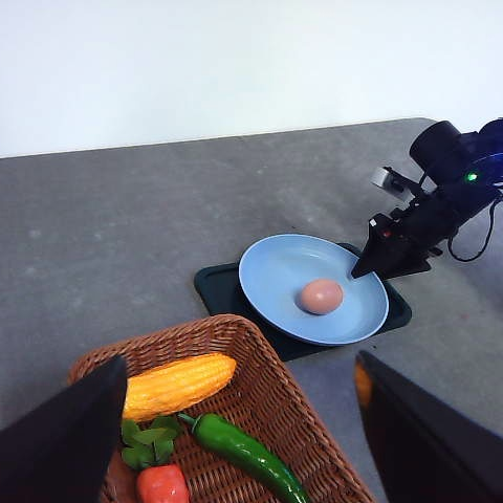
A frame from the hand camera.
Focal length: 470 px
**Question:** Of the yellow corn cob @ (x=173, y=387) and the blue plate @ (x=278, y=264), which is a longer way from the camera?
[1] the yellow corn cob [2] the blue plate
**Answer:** 2

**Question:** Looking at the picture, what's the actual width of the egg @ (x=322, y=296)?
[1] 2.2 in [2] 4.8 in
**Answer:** 1

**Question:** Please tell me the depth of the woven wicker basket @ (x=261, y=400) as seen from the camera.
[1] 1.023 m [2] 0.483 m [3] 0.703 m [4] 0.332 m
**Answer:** 2

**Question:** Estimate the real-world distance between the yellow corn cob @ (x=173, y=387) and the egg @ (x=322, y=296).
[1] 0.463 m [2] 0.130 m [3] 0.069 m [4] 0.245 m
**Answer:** 4

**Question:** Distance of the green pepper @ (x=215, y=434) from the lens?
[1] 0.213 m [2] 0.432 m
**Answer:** 2

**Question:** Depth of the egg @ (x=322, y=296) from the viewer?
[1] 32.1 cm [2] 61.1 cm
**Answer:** 2

